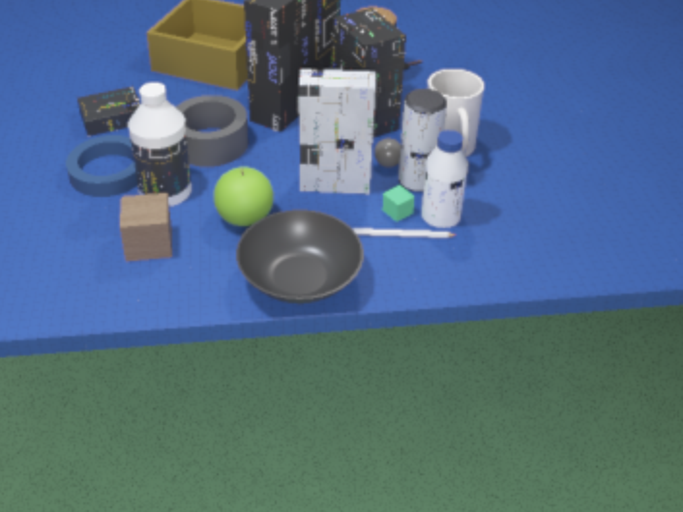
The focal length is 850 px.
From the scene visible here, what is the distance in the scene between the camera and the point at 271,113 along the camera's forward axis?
1.21 meters

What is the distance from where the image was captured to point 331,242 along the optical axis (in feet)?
3.40

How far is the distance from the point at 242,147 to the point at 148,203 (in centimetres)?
20.4

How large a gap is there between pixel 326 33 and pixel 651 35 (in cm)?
60.2

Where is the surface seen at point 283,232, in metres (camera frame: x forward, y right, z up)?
(1.043, -0.072, 0.030)

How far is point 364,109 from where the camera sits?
103.7 cm

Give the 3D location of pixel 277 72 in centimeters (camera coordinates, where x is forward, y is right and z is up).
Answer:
(115.5, -8.9, 25.4)

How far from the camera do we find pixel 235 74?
1284 millimetres

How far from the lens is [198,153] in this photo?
1149 mm

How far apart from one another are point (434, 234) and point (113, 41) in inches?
27.23

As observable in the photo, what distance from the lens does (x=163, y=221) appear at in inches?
39.39

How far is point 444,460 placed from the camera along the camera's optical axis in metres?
1.57

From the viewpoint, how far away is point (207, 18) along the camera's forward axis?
1.40m
